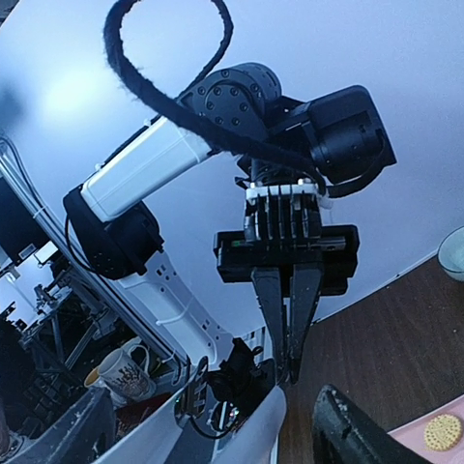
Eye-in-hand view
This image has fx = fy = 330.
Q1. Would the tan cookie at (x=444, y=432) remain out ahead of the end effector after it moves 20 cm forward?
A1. no

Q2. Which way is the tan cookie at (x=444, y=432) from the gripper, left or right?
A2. right

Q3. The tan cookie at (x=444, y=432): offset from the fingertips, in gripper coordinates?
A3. 27.2 cm to the right; 23.1 cm down; 8.1 cm forward

